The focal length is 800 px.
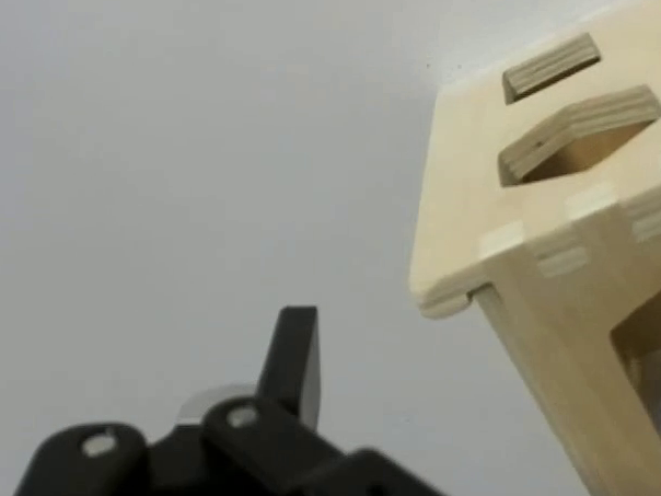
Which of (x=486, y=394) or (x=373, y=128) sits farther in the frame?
(x=486, y=394)

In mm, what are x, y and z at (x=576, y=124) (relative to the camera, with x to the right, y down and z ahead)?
(63, -32, 200)

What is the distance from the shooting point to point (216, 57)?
0.29 meters

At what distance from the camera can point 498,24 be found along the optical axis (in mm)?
268

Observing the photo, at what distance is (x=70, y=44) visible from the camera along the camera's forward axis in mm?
298

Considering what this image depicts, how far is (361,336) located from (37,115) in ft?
0.50

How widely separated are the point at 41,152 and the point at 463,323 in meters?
0.18

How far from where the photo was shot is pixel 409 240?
12.24 inches

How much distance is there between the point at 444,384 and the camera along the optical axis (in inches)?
13.42

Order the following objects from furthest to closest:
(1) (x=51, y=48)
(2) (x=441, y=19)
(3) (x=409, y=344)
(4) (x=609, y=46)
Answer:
1. (3) (x=409, y=344)
2. (1) (x=51, y=48)
3. (2) (x=441, y=19)
4. (4) (x=609, y=46)

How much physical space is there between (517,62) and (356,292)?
11.5 centimetres

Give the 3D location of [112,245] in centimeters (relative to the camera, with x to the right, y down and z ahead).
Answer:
(-8.9, -0.1, 33.6)

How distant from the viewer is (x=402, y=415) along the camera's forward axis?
35.2 centimetres

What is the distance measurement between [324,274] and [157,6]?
0.390 feet

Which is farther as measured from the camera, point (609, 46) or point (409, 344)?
point (409, 344)

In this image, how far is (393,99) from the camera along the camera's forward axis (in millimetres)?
286

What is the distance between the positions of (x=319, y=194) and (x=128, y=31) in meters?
0.09

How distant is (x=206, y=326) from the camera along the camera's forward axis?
0.35m

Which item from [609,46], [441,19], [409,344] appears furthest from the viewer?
[409,344]

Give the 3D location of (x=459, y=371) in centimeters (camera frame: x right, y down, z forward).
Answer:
(5.4, 5.2, 33.7)

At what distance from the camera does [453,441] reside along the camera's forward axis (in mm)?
355

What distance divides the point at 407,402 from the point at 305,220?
95 mm
